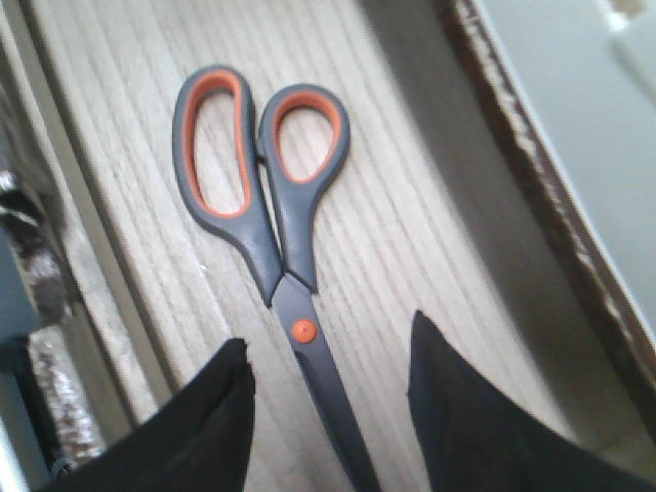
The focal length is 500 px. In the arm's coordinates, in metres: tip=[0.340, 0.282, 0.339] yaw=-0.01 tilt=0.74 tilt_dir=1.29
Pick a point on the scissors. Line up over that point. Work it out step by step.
Scissors: pixel (283, 272)
Spot straight below the gripper: (281, 394)
Offset right in the picture ≈ -0.001 m
Offset up in the picture ≈ 0.049 m
Picture right, in the arm's axes = (cos(yaw), sin(yaw)) = (cos(-0.01), sin(-0.01)) = (1.000, -0.010)
Picture up, in the arm's axes = (-sin(yaw), cos(yaw)) = (0.010, 1.000)
Move = offset right × picture right + offset up × picture up = -0.001 × (1.000, -0.010) + 0.049 × (0.010, 1.000) = (-0.001, 0.049) m
New position = tip + move = (0.340, 0.282) + (-0.001, 0.049) = (0.339, 0.331) m
Length of the move = √((-0.001)² + 0.049²) = 0.049 m
Lined up to begin with (within 0.02 m)? 0.049 ≥ 0.02, so no
